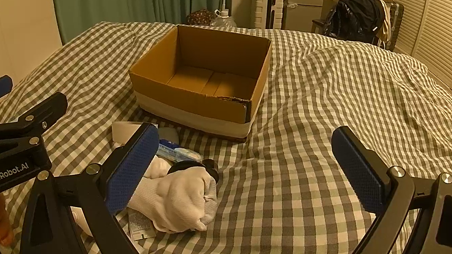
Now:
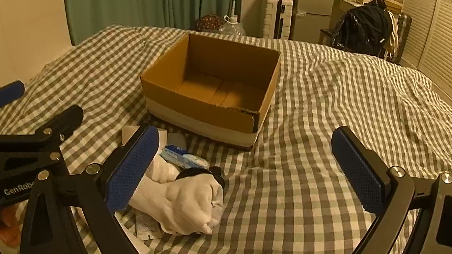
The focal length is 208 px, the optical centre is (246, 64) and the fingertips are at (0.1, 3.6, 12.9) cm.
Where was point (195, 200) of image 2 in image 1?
[187, 195]
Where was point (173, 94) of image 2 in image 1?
[163, 87]
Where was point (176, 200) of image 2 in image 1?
[167, 195]
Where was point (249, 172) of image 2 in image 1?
[243, 164]
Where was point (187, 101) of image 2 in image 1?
[178, 93]
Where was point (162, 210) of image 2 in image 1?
[153, 207]
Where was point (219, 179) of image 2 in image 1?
[212, 172]
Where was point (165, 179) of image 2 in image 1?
[157, 175]
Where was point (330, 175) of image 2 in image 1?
[328, 163]
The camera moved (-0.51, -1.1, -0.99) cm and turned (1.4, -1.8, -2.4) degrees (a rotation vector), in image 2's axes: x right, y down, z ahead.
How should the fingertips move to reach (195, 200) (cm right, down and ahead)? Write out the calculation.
In image 1: (187, 195)
Lens distortion: too large to triangulate
Estimated depth ≈ 16.3 cm
Right of the camera ≈ -4.8 cm
Down from the camera ≈ 13.0 cm
Offset = (right, down, depth) − fingertips = (-4.8, 13.0, 16.3) − (0.1, 3.6, 12.9) = (-4.9, 9.4, 3.4) cm
Would closing now pinch that exact spot? no
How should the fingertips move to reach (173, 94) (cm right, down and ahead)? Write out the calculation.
In image 1: (163, 87)
Lens distortion: small
With the camera's turn undone = (163, 87) rotated by (-1.4, 1.8, 2.4) degrees = (169, 89)
Disparity in y = 89 − 94 = -5 px, too small to triangulate
Estimated depth ≈ 29.9 cm
Right of the camera ≈ -11.0 cm
Down from the camera ≈ 4.6 cm
Offset = (right, down, depth) − fingertips = (-11.0, 4.6, 29.9) − (0.1, 3.6, 12.9) = (-11.1, 1.0, 17.0) cm
Would closing now pinch that exact spot? no
